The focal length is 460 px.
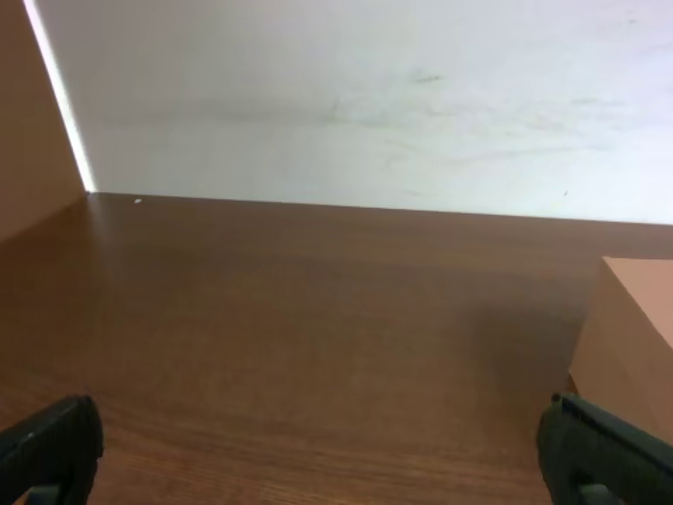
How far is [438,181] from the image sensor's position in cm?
61.1

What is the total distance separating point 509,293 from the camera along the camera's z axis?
0.443 metres

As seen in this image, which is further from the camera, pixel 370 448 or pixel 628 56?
pixel 628 56

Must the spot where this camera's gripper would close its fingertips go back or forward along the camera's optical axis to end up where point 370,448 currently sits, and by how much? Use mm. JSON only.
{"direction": "forward", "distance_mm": 200}

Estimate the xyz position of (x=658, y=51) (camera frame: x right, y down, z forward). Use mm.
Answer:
(341, -213, 484)

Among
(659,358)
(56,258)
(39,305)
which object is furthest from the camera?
(56,258)

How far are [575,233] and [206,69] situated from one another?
1.697ft

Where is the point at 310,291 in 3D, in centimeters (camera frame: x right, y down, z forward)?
(-2.7, 3.9, 46.1)

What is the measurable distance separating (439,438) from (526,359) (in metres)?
0.109

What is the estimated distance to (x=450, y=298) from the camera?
1.449 feet

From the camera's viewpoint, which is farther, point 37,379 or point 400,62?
point 400,62

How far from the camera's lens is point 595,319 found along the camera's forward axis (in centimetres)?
30.9

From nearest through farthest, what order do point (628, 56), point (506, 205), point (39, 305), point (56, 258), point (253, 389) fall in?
point (253, 389) < point (39, 305) < point (628, 56) < point (56, 258) < point (506, 205)

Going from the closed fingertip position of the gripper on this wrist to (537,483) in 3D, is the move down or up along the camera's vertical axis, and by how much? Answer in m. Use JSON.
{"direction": "down", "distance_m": 0.102}

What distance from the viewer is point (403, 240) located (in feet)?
1.810

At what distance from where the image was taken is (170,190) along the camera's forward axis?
2.357ft

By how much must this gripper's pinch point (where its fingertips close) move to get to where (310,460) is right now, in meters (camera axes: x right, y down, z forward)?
(-0.014, 0.098, 0.192)

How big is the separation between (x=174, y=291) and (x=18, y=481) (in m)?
0.419

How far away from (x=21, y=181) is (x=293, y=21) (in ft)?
1.400

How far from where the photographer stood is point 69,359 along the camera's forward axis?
1.248ft

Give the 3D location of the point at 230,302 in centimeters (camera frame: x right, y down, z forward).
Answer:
(-10.5, 4.9, 44.8)

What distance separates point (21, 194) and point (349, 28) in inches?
19.35

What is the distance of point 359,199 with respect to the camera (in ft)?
2.133

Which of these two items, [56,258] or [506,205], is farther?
[506,205]

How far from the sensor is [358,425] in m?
0.311

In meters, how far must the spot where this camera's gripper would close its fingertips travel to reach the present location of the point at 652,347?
0.223

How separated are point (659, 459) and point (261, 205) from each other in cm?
62.8
